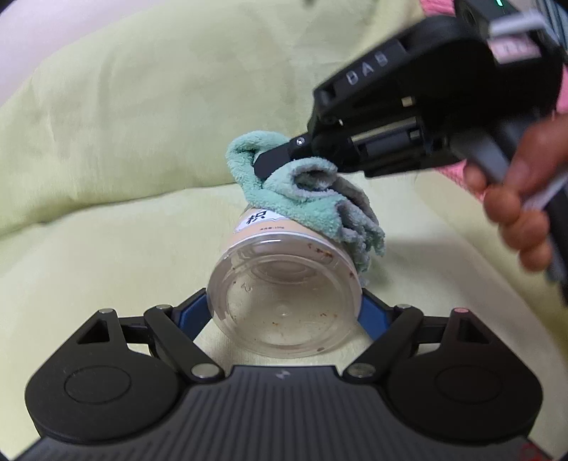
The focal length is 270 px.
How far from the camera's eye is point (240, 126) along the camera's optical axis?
720 millimetres

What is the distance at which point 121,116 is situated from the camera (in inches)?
26.59

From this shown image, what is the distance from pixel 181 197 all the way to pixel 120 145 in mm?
304

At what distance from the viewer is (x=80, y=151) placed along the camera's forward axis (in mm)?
705

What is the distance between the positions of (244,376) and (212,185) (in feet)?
2.669

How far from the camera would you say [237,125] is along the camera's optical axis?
0.719m

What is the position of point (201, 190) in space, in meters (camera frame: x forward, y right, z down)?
(0.785, -0.266, -0.138)

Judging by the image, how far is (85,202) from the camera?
2.598 ft

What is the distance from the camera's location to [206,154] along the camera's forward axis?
0.751m

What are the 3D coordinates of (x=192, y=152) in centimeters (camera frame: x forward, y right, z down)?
(74.5, -29.0, -25.5)

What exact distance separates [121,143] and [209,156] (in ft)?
1.068

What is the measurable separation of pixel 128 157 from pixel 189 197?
11.03 inches

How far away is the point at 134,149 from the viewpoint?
0.726m

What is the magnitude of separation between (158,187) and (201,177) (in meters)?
0.158

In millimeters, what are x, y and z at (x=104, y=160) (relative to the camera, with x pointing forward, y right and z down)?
(730, -634, -259)

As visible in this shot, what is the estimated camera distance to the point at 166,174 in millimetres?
773

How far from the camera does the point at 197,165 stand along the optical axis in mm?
766

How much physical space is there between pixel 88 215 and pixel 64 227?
11.8cm
